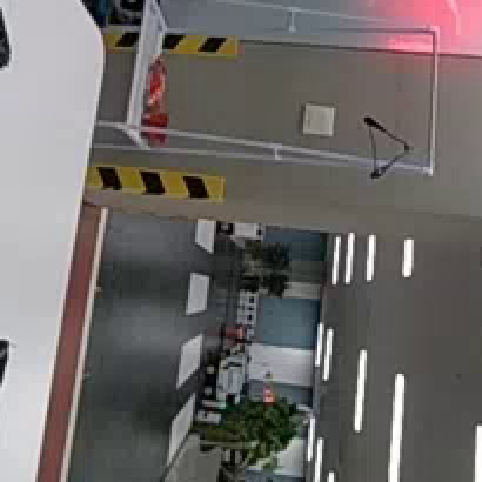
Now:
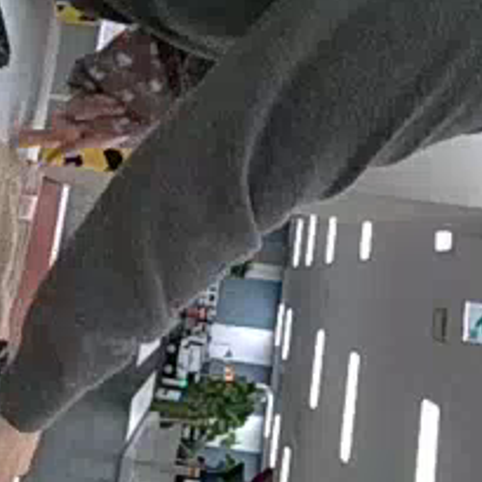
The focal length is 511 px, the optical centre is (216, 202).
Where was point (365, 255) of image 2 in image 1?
[407, 272]
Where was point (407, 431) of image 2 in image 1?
[462, 457]
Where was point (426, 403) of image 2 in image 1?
[481, 428]
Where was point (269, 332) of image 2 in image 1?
[308, 352]
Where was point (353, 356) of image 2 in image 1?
[399, 377]
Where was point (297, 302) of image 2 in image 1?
[337, 321]
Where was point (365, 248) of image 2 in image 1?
[407, 264]
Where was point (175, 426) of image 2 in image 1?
[215, 450]
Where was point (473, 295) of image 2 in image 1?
out of view
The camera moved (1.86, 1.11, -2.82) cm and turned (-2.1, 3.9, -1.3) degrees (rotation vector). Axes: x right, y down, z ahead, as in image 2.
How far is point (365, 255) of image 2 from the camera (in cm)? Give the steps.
In image 1: (407, 272)
Lens distortion: small
With the camera's turn undone = (407, 272) rotated by (2.1, -3.9, 1.3) degrees = (366, 255)
Parallax in x = 366 - 365 = 1 px, too small to triangulate
Depth by eye ≈ 645.3 cm
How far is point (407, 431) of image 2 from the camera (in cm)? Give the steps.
In image 1: (462, 457)
Lens distortion: small
With the camera's turn undone = (462, 457) rotated by (2.1, -3.9, 1.3) degrees = (411, 432)
Parallax in x = 411 - 407 = 4 px, too small to triangulate
Depth by eye ≈ 431.5 cm
